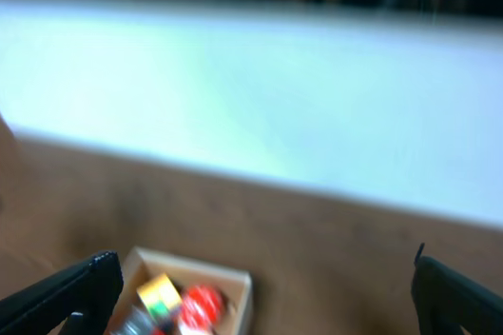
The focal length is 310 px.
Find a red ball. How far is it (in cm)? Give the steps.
Location: (203, 308)
Endpoints: (181, 305), (223, 309)
Span in the image = sqrt((223 - 181)**2 + (309 - 305)**2) = 42 px
Real span ~ 6.1 cm
Distance from the camera = focal length * real span / span in the image = 310 * 6.1 / 42 = 45.0 cm
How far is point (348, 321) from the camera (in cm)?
49.8
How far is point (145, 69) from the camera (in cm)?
65.3
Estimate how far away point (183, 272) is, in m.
0.475
